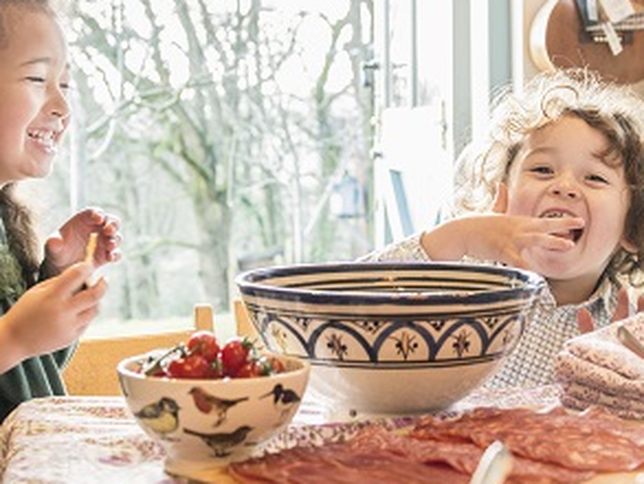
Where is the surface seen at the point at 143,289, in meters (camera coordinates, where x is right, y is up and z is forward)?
(-0.67, -0.18, 5.53)

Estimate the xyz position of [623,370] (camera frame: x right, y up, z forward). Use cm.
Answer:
(26, -11, 125)

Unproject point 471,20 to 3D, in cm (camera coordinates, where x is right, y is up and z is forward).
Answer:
(42, 61, 402)

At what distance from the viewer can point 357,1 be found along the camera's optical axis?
17.7ft

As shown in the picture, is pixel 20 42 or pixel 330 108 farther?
pixel 330 108

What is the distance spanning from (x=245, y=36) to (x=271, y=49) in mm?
111

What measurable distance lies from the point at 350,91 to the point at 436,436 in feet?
14.6

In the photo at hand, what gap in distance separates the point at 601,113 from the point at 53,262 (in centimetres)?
79

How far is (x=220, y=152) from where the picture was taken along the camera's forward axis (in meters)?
5.44

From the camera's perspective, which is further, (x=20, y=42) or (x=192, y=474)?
(x=20, y=42)

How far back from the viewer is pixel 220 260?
5566mm

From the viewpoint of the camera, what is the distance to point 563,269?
194 cm

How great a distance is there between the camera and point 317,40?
17.8 ft

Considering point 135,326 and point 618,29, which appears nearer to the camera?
point 618,29

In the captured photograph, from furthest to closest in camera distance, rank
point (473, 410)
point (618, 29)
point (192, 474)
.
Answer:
point (618, 29), point (473, 410), point (192, 474)

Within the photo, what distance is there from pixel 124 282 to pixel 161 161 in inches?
19.0

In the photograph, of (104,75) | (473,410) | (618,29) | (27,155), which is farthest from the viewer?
(104,75)

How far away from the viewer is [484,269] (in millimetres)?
1384

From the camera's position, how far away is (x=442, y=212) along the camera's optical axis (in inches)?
156

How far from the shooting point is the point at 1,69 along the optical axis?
174 cm

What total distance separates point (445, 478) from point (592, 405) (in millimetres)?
340

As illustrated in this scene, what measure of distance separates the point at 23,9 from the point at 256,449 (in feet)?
2.90

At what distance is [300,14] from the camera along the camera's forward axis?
538cm
